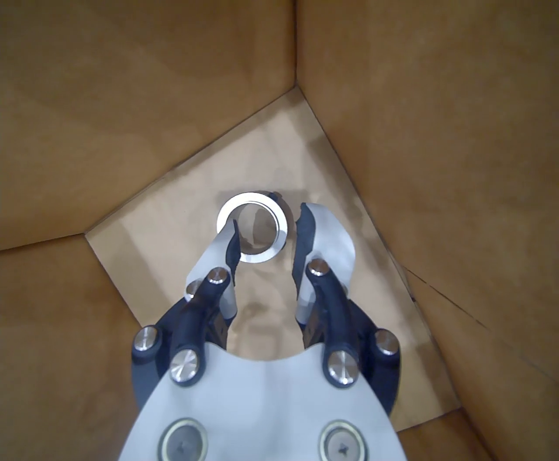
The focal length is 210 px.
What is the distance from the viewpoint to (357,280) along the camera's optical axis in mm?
153

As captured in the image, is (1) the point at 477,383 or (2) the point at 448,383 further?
(2) the point at 448,383

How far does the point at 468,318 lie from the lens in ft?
0.27

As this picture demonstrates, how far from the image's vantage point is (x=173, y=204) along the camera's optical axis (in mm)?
162

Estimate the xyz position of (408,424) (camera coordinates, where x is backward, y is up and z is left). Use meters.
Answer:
(-0.164, -0.177, -0.123)

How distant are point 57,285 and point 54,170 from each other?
10.9 centimetres

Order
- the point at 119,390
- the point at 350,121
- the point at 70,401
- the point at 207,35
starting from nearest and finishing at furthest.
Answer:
the point at 207,35 → the point at 350,121 → the point at 70,401 → the point at 119,390

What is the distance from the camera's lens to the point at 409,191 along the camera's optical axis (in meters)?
0.08

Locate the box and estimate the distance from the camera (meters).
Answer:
[175, 226], 0.165 meters

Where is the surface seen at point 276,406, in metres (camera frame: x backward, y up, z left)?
(-0.060, -0.055, -0.002)

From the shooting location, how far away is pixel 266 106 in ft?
0.47

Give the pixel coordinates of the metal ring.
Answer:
(250, 197)

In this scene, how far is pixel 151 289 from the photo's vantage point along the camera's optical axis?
0.585 feet

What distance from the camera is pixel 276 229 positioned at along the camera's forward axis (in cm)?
15.4

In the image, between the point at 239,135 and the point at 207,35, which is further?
the point at 239,135

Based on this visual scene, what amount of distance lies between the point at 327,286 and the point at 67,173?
130mm

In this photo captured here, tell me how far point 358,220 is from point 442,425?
0.19 meters

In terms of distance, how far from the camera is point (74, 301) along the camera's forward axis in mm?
150

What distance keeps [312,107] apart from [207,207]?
0.337ft
